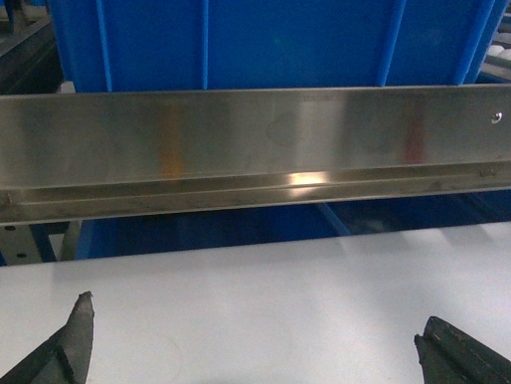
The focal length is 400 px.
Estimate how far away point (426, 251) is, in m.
0.445
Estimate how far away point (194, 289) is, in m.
0.392
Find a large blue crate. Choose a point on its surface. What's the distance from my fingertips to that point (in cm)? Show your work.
Where the fingertips would meet: at (251, 338), depth ~ 10.0 cm
Large blue crate: at (120, 45), depth ~ 27.4 cm
Forward = object depth - fingertip depth = 27.4 - 10.0 = 17.4 cm
Right of the fingertips ~ -7.4 cm
Down from the fingertips ~ -16.1 cm
Total distance = sqrt(forward**2 + right**2 + down**2) = sqrt(17.4**2 + (-7.4)**2 + (-16.1)**2) = 24.8 cm
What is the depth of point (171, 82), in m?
0.290
